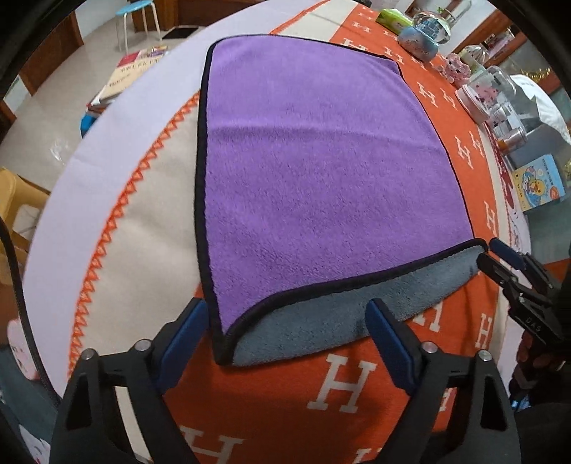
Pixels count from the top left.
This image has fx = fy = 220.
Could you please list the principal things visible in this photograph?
A partly folded purple and grey cloth with dark edging, a patterned table covering, black gripper parts, and assorted containers are visible.
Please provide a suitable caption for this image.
Black grippers are positioned near the folded edge of a purple cloth on a patterned table.
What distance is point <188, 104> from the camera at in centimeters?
roughly 14.7 cm
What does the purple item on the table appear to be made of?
It appears to be made of soft woven or knitted fabric.
